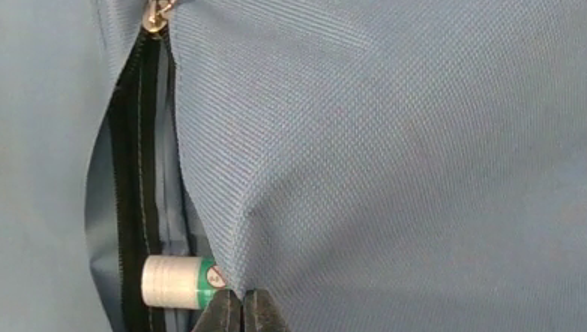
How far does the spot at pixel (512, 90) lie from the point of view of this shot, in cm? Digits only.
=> 18.0
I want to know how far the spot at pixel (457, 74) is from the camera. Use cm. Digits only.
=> 17.0
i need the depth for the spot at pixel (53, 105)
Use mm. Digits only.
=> 264
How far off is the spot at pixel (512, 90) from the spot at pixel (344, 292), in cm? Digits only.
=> 7.1
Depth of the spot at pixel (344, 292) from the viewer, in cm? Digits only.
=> 18.5
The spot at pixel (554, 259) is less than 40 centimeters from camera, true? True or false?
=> true
